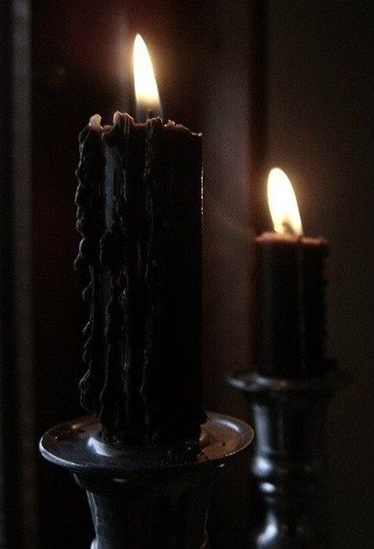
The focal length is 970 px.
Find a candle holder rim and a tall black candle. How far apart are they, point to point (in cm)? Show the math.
Candle holder rim: at (141, 458), depth ≈ 25.4 cm
Tall black candle: at (143, 279), depth ≈ 25.7 cm
Gap across the image ≈ 4.7 cm
Depth gap = 25.7 − 25.4 = 0.3 cm
Distance = √(gap across the image² + depth gap²) = √(4.7² + 0.3²) = 4.7 cm
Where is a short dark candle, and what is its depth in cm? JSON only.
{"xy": [290, 306], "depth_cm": 37.0}
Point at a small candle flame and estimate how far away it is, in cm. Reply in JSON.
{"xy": [145, 79], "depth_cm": 28.3}
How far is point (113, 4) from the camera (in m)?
0.438
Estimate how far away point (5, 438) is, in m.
0.412
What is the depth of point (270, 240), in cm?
37.6
